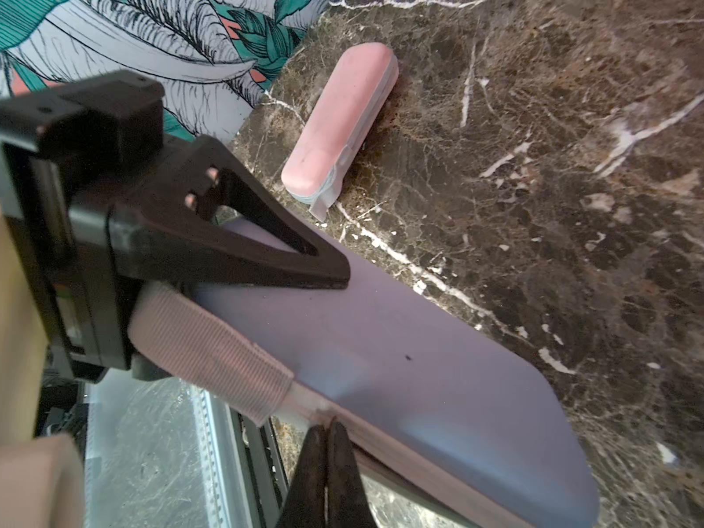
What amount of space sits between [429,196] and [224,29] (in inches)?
17.83

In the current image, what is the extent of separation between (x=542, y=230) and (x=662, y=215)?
0.058m

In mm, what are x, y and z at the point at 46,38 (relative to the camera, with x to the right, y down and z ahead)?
(-429, -297, 379)

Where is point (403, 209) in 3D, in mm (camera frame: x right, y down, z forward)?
(48, -49, 297)

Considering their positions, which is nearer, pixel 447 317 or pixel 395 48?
pixel 447 317

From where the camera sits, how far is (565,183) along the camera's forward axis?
23.0cm

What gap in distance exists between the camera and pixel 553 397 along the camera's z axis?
137 mm

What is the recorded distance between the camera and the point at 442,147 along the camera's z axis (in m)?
0.293

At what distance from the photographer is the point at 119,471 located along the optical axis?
447mm

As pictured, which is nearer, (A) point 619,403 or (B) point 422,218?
(A) point 619,403

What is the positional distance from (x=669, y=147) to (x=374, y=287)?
0.705ft

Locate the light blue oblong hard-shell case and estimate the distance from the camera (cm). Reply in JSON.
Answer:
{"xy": [430, 366], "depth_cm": 11.3}

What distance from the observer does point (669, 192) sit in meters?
0.200

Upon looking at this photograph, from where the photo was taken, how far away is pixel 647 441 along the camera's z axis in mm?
173

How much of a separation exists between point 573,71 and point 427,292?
0.631 ft

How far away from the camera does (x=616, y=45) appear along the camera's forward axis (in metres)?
0.240

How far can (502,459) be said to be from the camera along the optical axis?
10.4 centimetres

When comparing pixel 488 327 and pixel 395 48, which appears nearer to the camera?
pixel 488 327

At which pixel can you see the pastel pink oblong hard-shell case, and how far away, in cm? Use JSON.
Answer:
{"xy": [337, 119], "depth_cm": 32.1}
